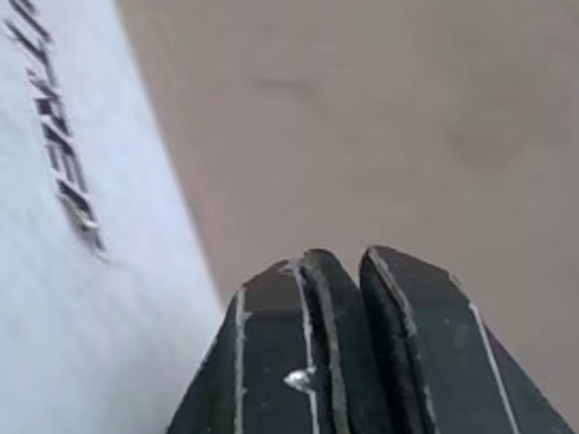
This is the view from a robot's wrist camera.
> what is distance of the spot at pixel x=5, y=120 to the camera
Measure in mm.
103
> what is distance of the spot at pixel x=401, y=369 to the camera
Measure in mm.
69
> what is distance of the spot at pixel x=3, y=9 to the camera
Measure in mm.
117
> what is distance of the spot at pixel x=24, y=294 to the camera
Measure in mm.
87
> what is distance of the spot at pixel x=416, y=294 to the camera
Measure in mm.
76
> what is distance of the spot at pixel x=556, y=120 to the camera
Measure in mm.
147
